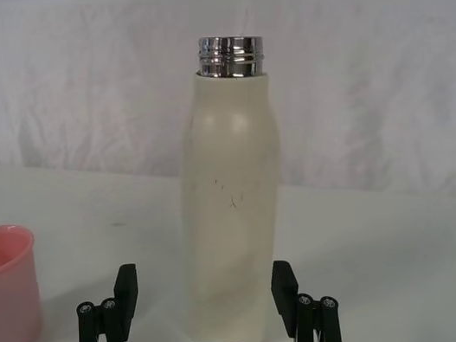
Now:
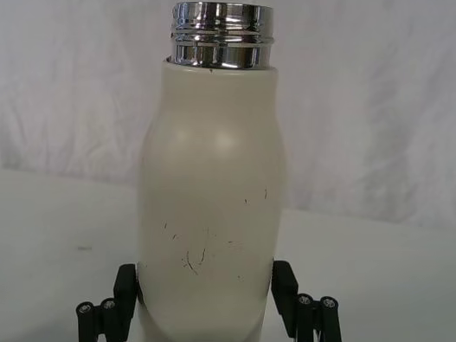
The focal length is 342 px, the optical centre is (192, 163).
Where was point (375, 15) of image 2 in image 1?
[348, 18]
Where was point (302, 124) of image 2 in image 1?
[292, 113]
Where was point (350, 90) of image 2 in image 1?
[331, 82]
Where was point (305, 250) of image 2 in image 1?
[300, 216]
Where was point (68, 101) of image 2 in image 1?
[85, 104]
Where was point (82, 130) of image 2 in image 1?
[98, 129]
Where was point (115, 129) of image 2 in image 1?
[128, 127]
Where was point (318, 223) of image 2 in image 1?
[310, 195]
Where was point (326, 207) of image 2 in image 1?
[316, 183]
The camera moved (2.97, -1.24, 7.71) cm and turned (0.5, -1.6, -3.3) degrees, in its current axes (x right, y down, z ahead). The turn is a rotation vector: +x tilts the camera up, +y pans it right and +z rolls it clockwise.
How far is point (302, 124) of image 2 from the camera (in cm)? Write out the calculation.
In image 1: (292, 113)
Lens distortion: small
Corrected for the turn = (292, 113) rotated by (-0.5, 1.6, 3.3) degrees = (305, 122)
Parallax in x = 305 - 302 = 3 px, too small to triangulate
Depth by eye ~ 47.7 cm
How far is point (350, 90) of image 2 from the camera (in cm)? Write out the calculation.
In image 1: (331, 82)
Lens distortion: small
Corrected for the turn = (331, 82) rotated by (-0.5, 1.6, 3.3) degrees = (346, 93)
Parallax in x = 346 - 350 = -4 px, too small to triangulate
Depth by eye ~ 44.7 cm
